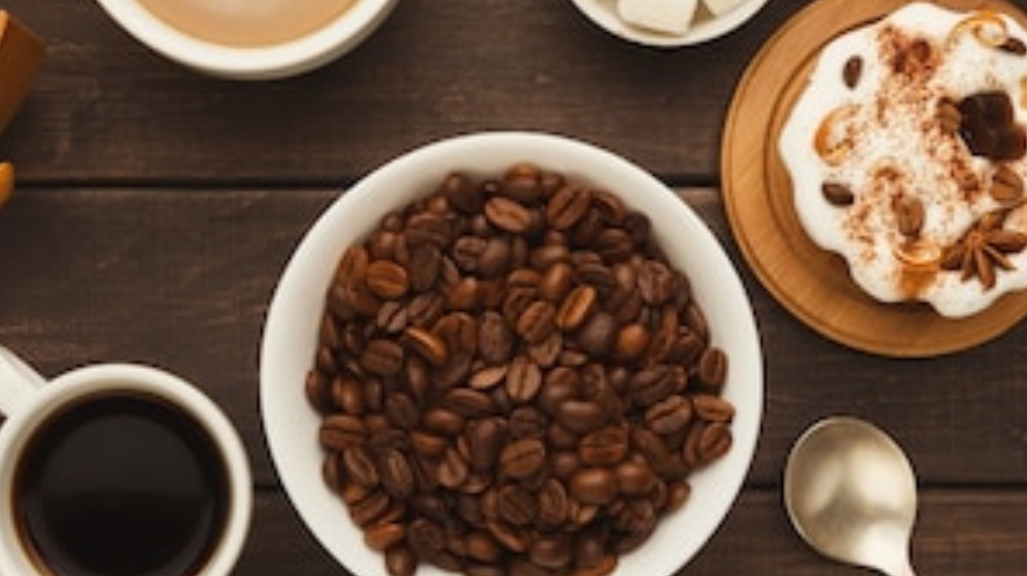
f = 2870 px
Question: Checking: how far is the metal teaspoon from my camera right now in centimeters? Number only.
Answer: 74

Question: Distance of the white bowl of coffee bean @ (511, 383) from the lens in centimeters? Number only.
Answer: 70

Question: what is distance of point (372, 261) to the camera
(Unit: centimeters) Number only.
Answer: 70

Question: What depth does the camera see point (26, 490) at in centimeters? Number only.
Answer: 72

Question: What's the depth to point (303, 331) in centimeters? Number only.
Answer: 70

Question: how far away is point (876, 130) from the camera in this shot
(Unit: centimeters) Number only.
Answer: 71

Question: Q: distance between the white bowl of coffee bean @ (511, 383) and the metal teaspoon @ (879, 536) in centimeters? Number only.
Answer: 11

